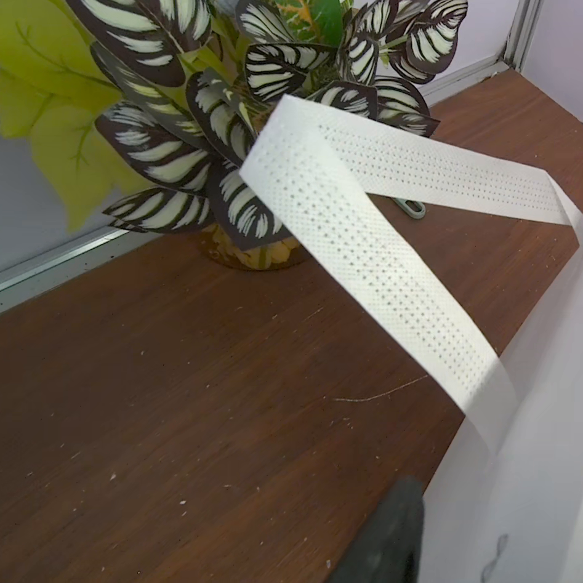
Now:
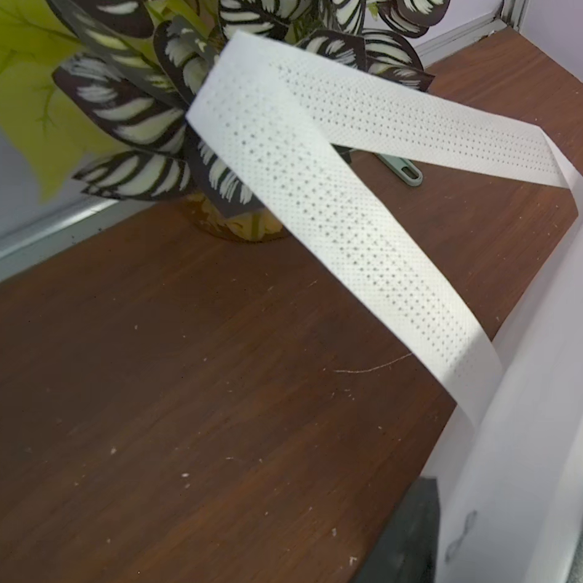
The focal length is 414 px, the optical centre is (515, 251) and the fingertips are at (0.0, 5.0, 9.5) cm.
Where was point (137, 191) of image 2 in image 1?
[159, 225]
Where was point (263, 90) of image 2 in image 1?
[310, 148]
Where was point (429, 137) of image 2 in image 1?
[446, 182]
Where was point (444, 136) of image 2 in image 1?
[459, 181]
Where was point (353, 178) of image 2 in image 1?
[386, 225]
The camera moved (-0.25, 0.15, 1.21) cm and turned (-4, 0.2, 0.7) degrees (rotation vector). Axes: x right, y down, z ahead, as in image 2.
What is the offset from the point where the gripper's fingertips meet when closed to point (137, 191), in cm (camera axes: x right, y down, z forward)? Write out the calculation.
In image 1: (159, 225)
Lens distortion: small
With the camera's turn undone = (159, 225) rotated by (4, -0.2, -0.7) degrees = (154, 200)
Disparity in x = 154 - 137 = 17 px
Pixels from centre = 154 - 515 = -361 px
Depth = (focal length × move right - pixels from centre × move ahead) / disparity = (414 × (-0.25) - (-361) × 1.21) / 17 = (-103.5 - (-436.81)) / 17 = 333.31 / 17 = 19.6 cm
Right of the camera = (x - centre x) × depth / focal length = (137 - 515) × 19.6 / 414 = -17.9 cm
Down from the camera = (y - centre y) × depth / focal length = (191 - 251) × 19.6 / 414 = -2.8 cm
Offset = (right, down, depth) - fingertips = (-17.9, -2.8, 19.6) - (0.0, 5.0, 9.5) = (-17.9, -7.8, 10.1) cm
If I closed now, would that point be between the fingertips? no
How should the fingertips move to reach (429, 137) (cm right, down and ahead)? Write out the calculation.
In image 1: (446, 182)
Lens distortion: small, but non-square pixels can throw off triangulation
Depth ≈ 16.9 cm
Right of the camera ≈ -3.5 cm
Down from the camera ≈ -4.3 cm
Offset = (right, down, depth) - fingertips = (-3.5, -4.3, 16.9) - (0.0, 5.0, 9.5) = (-3.5, -9.3, 7.4) cm
If I closed now, would that point be between the fingertips? no
